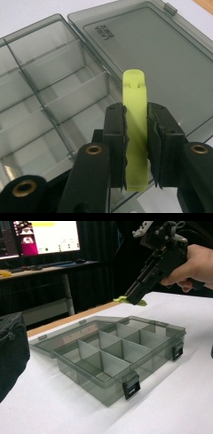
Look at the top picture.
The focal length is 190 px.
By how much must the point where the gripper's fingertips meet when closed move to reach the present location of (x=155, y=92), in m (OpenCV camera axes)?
(0.038, -0.024, 0.094)

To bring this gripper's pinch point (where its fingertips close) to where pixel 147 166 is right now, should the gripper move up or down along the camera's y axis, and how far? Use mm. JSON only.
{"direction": "down", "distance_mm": 19}

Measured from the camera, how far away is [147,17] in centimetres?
25.6

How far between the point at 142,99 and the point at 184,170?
0.117ft

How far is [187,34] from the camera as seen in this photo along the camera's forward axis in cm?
23.9

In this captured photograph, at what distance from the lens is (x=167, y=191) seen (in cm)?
16.6

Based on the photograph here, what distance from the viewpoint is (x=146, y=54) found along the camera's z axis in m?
0.228

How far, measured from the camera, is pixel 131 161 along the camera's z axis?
87 mm

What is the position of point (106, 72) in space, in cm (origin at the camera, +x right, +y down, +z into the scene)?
(0.0, -3.1, 17.5)

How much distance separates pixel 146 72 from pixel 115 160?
162 mm

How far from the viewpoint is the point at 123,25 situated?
24.9 centimetres

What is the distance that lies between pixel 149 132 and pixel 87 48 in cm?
13.3

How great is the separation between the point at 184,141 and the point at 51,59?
0.520ft

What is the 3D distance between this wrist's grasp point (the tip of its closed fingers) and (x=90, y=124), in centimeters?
9.2

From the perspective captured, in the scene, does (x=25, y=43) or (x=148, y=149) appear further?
(x=25, y=43)

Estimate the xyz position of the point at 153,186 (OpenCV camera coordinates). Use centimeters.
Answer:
(4.3, 7.2, 16.9)

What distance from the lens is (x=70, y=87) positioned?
219mm

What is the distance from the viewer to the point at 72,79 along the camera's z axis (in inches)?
8.79

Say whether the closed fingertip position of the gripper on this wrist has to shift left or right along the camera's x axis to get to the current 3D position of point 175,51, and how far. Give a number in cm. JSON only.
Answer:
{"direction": "right", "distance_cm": 6.8}

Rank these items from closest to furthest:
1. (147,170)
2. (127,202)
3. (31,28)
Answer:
(147,170) < (127,202) < (31,28)

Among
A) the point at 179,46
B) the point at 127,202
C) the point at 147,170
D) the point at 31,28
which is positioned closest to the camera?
the point at 147,170

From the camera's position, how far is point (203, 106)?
0.643 feet

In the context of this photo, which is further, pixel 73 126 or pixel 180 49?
pixel 180 49

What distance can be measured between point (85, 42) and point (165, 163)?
15.4cm

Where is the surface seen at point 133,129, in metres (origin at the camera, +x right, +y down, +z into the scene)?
(0.013, 0.011, 0.089)

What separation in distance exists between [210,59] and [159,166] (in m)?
0.195

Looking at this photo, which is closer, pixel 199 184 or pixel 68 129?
pixel 199 184
